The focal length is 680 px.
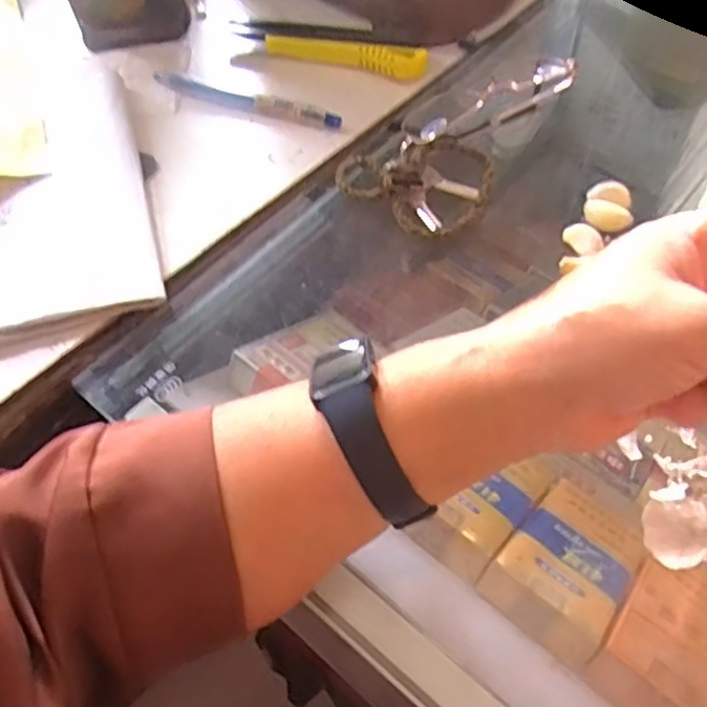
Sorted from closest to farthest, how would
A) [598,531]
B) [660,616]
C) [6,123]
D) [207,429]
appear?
[207,429] → [660,616] → [598,531] → [6,123]

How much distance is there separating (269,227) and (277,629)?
85.1 centimetres

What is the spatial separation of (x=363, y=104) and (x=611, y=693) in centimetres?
35.9

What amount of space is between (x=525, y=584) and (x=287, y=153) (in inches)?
11.11

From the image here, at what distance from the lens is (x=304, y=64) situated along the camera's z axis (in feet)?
1.539

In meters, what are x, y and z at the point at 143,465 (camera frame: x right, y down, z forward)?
(-0.075, 0.040, 0.241)

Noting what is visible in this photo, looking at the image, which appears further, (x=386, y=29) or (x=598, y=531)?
(x=386, y=29)

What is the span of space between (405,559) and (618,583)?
0.320 ft

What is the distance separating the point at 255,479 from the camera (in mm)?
237

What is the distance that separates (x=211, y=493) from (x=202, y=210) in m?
0.207

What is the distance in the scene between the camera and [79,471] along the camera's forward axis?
0.240 metres

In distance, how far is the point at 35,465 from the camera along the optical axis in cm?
25.2

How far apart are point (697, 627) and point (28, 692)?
10.67 inches

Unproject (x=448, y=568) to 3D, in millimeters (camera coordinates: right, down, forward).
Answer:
(44, 99, 314)

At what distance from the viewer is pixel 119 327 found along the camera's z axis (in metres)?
0.355

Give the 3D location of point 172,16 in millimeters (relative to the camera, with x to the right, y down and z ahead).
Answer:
(-129, -240, 484)

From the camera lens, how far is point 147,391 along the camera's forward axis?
0.333 meters

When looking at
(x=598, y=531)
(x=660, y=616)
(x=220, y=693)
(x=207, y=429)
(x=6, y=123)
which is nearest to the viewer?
(x=207, y=429)

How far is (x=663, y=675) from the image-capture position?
0.278m

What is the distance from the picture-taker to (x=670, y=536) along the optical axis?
0.921ft

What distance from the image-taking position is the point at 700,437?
0.308m

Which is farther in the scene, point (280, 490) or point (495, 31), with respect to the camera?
point (495, 31)

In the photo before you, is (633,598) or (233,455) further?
(633,598)
